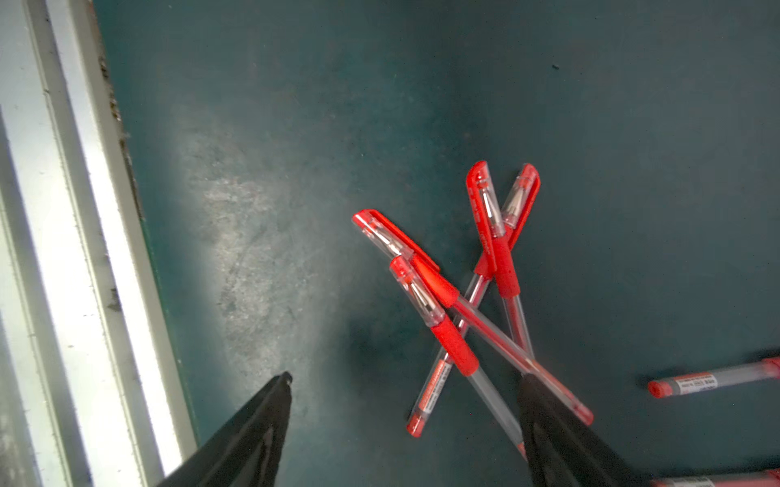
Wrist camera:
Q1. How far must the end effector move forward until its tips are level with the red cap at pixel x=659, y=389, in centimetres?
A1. 4.7

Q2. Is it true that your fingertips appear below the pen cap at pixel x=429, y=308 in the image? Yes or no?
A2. yes

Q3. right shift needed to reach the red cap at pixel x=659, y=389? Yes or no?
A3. yes

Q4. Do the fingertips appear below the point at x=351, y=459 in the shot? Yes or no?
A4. no

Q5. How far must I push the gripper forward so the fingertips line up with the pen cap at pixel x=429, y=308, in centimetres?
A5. 5.5

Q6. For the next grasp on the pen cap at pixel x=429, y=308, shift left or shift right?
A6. right

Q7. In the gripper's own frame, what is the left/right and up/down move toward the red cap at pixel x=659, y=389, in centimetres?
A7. 15.6 right and 6.2 down

